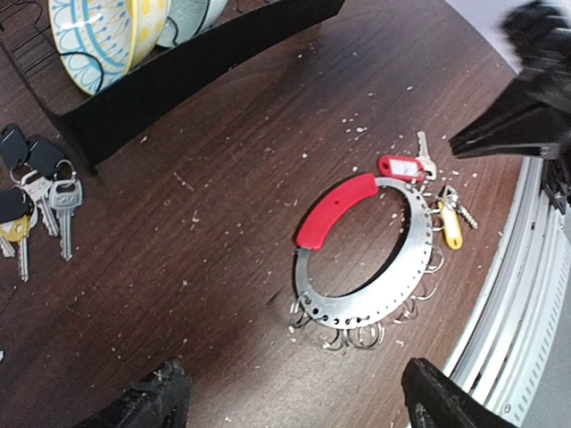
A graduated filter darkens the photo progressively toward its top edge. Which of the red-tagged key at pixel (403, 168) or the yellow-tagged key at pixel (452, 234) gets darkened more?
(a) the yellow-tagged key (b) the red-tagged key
(b)
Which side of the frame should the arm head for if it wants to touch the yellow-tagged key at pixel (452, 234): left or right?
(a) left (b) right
(b)
